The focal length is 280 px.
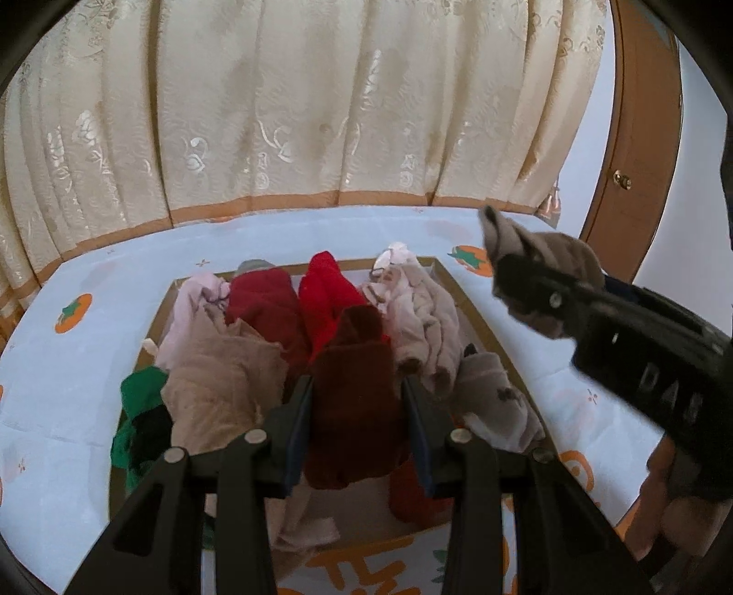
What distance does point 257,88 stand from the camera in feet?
0.98

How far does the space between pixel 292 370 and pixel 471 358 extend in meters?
0.12

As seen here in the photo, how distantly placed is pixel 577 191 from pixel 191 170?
0.99m

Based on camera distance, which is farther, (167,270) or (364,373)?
(167,270)

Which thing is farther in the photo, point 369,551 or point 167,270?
point 167,270

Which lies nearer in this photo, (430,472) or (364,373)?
(430,472)

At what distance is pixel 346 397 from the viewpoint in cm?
10.4

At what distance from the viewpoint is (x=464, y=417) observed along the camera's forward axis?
6.44 inches

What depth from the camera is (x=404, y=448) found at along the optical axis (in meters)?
0.10

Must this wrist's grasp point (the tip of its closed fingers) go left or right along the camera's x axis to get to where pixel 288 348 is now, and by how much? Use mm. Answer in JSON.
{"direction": "left", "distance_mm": 47}

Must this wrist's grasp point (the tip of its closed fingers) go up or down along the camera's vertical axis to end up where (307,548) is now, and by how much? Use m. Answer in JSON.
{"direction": "down", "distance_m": 0.082}

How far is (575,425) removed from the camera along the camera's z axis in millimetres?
181

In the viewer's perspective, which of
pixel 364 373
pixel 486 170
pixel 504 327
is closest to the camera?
pixel 364 373

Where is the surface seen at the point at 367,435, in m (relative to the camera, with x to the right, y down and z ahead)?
(0.003, 0.046, 0.097)

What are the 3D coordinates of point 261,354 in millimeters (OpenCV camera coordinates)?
(-54, 23, 149)

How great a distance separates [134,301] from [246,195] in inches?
10.47

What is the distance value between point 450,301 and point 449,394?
0.235 ft

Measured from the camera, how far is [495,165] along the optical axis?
0.47m

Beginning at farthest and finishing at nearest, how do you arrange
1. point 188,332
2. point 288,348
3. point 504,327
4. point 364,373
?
point 504,327
point 288,348
point 188,332
point 364,373

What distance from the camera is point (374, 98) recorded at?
1.162ft

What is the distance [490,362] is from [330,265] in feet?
0.53

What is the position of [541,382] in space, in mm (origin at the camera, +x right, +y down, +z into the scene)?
(174, 66, 220)

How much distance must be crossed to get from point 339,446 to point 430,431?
3.6cm

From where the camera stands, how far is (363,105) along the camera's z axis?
0.36 metres

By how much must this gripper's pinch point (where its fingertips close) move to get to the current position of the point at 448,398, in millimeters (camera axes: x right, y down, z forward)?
(64, 26, 56)

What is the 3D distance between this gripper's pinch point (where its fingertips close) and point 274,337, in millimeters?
87

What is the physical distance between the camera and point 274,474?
0.215ft
